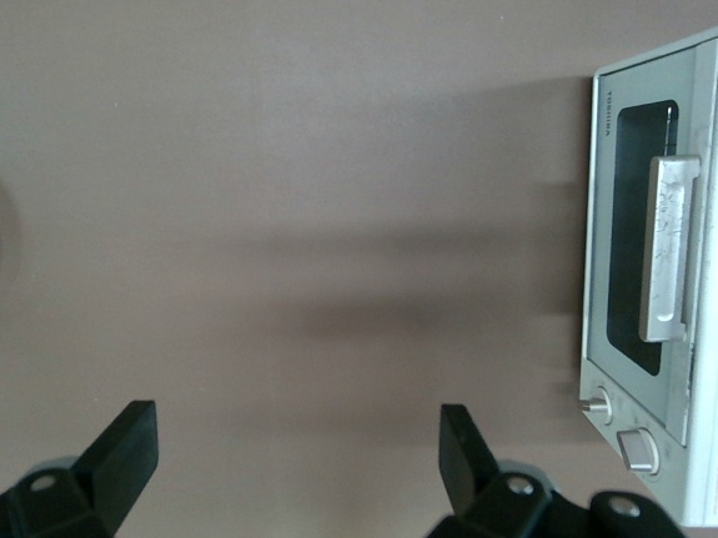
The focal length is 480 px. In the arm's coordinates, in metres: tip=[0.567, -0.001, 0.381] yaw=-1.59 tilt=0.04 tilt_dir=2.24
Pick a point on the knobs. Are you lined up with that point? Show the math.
Knobs: pixel (639, 446)
Going straight down, the gripper lands at: (342, 232)
Error right in the picture ≈ 0.253 m
Error up in the picture ≈ -0.164 m
Picture right, in the arm's axes = (cos(yaw), sin(yaw)) = (cos(-1.59), sin(-1.59)) = (-0.019, -1.000)
Picture up, in the arm's axes = (-sin(yaw), cos(yaw)) = (1.000, -0.019)
Move = error right × picture right + error up × picture up = 0.253 × (-0.019, -1.000) + (-0.164) × (1.000, -0.019) = (-0.169, -0.250) m
New position = tip + move = (0.567, -0.001) + (-0.169, -0.250) = (0.398, -0.251) m
Length of the move = √((-0.169)² + (-0.250)²) = 0.302 m
Lined up (within 0.02 m)? 0.302 ≥ 0.02, so no
